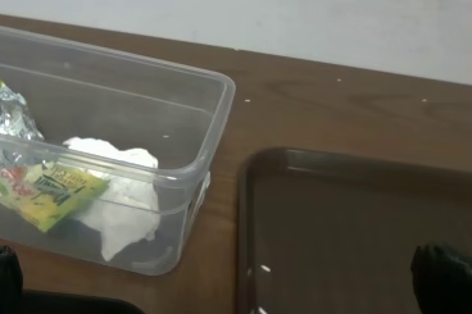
**Question:** do i go right to grab the white tissue at pixel (119, 189)? Yes or no?
**Answer:** No

